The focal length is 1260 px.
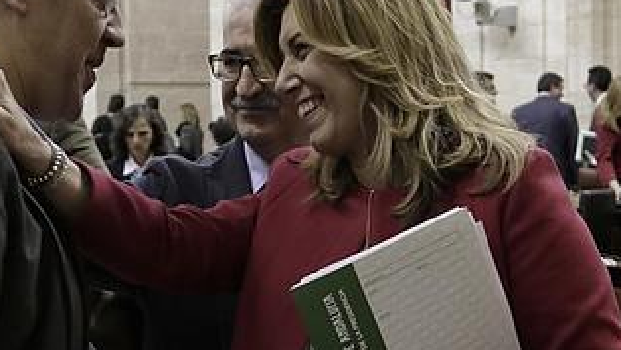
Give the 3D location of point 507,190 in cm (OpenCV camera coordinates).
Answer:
(26, 2, 166)

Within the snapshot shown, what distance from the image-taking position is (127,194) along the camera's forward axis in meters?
1.82

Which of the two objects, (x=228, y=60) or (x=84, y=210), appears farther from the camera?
(x=228, y=60)

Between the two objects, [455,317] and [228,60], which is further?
[228,60]

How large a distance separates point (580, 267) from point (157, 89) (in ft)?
49.6

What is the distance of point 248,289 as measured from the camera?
1.86 m

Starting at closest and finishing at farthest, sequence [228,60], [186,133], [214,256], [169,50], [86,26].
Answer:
[86,26] → [214,256] → [228,60] → [186,133] → [169,50]

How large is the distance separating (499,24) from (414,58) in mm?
8903

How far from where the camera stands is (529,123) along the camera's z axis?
9063mm

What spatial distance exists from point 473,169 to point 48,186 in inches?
22.4

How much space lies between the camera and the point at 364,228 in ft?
5.75

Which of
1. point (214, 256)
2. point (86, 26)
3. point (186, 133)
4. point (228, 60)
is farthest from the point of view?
point (186, 133)

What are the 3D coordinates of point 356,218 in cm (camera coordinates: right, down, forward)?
(7, 6, 177)

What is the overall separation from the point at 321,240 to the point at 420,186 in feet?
0.56

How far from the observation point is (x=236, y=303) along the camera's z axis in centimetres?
215

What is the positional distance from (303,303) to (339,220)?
239mm

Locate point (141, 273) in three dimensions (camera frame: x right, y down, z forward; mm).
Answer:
(-250, 146, 1855)

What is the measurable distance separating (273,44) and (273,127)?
1.80 ft

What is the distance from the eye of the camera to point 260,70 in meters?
2.47

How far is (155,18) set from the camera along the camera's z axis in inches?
641

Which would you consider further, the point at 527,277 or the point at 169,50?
the point at 169,50

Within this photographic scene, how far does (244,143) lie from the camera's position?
2610mm

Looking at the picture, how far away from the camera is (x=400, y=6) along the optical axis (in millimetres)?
1713
